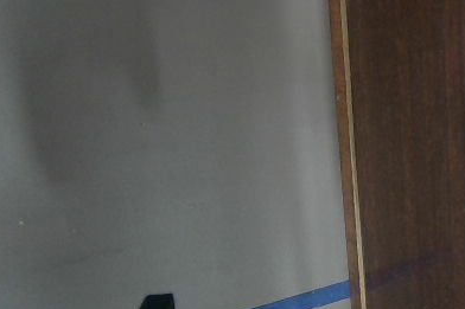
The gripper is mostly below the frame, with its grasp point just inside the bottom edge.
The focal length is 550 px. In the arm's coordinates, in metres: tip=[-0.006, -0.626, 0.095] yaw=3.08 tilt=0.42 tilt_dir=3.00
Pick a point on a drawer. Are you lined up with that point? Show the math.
Drawer: at (424, 57)
Spot straight below the gripper: (235, 205)
Offset right in the image ≈ 0.049 m
Offset up in the image ≈ 0.069 m
Image right, in the arm's axes = (cos(yaw), sin(yaw)) = (cos(3.08), sin(3.08)) = (-0.998, 0.062)
Image up, in the arm's axes = (-sin(yaw), cos(yaw)) = (-0.062, -0.998)
Move = offset right × image right + offset up × image up = 0.049 × (-0.998, 0.062) + 0.069 × (-0.062, -0.998) = (-0.053, -0.066) m
New position = tip + move = (-0.006, -0.626) + (-0.053, -0.066) = (-0.059, -0.692) m
Length of the move = √((-0.053)² + (-0.066)²) = 0.085 m
Lined up (within 0.02 m)? 0.085 ≥ 0.02, so no
